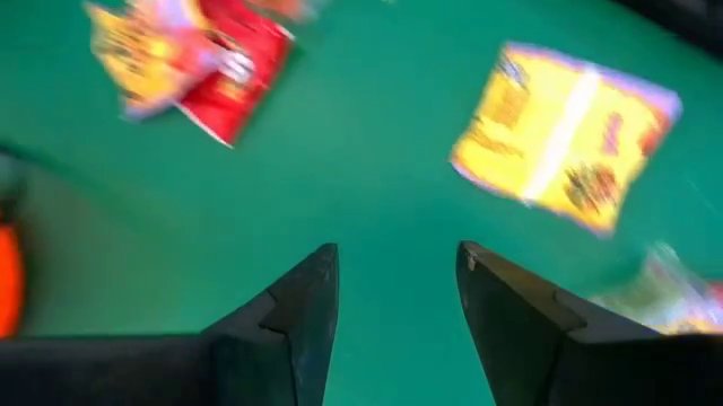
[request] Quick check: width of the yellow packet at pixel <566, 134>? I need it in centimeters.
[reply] 8.2 cm.
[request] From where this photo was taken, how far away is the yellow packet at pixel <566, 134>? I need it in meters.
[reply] 0.175 m.
